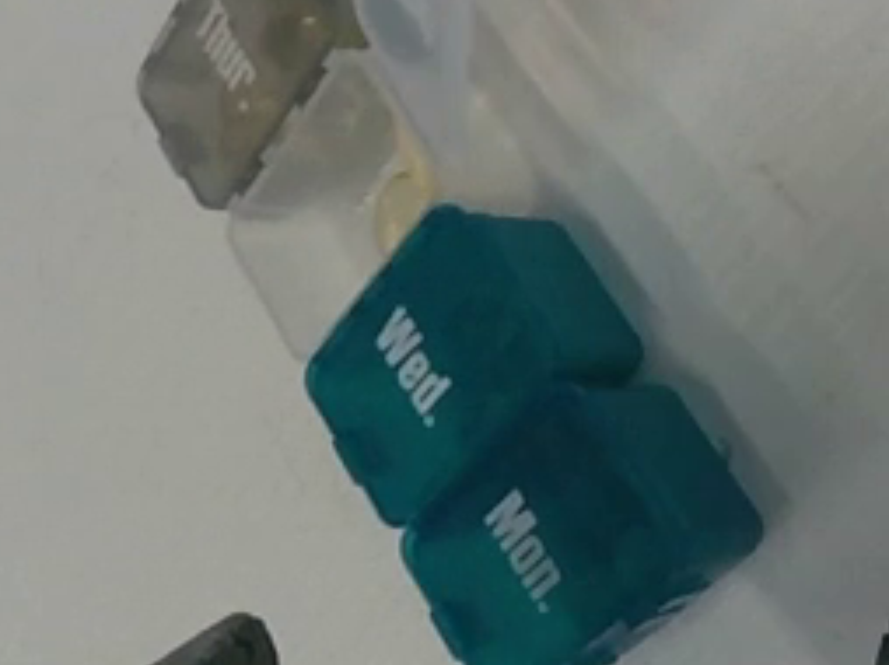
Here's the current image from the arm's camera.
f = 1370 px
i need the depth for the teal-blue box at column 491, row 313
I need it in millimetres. 169 mm
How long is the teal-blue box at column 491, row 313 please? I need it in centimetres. 4.2 cm
